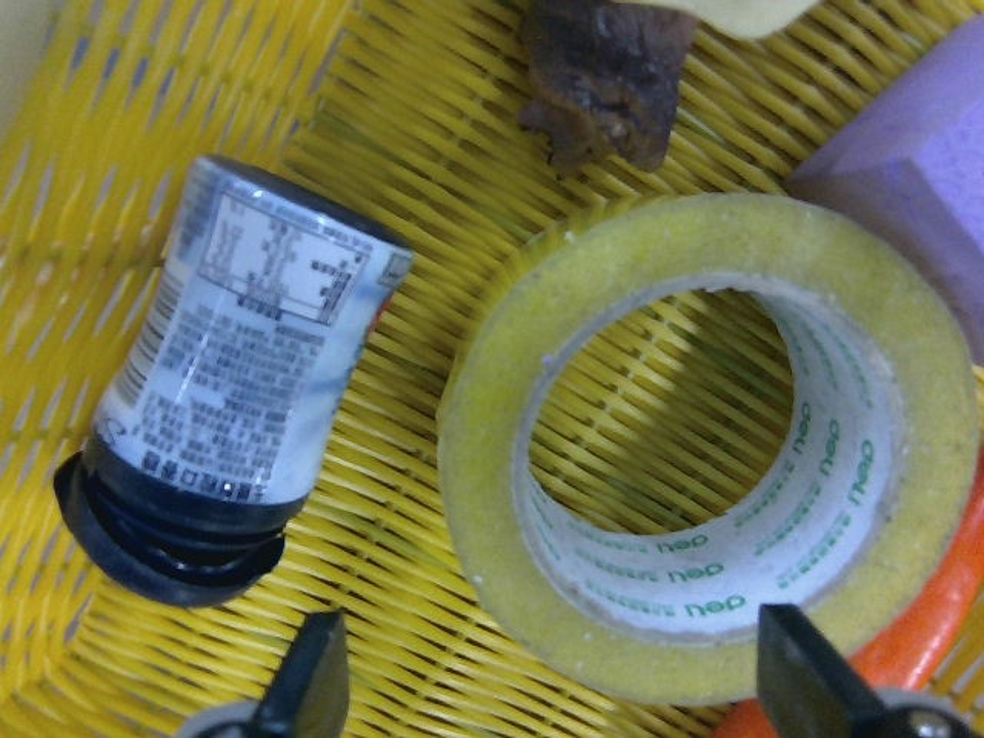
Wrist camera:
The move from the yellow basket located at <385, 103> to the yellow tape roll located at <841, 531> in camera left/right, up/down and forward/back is 110 millimeters to the right, 106 millimeters down and 10 millimeters back.
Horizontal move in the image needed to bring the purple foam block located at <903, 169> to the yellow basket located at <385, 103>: left.
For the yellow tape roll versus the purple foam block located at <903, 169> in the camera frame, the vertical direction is down.
